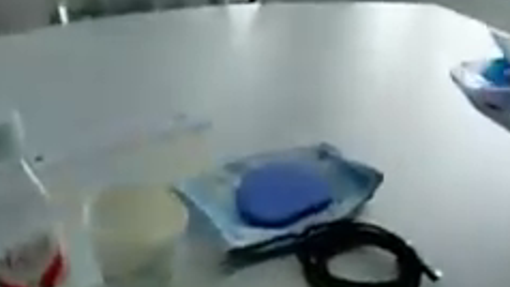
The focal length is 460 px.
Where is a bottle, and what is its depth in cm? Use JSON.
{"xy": [11, 210], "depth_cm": 22.4}
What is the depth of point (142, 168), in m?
0.484
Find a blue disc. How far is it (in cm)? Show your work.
Position in the image: (277, 193)
Opposite edges: (236, 195), (333, 195)
Apparent size = 333 − 236 = 97 px
Actual size ≈ 9.5 cm
Depth = focal length × actual size / apparent size = 460 × 9.5 / 97 = 45.1 cm
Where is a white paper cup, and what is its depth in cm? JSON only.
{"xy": [136, 221], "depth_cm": 32.0}
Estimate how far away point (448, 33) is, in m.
1.010
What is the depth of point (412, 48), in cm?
87.3
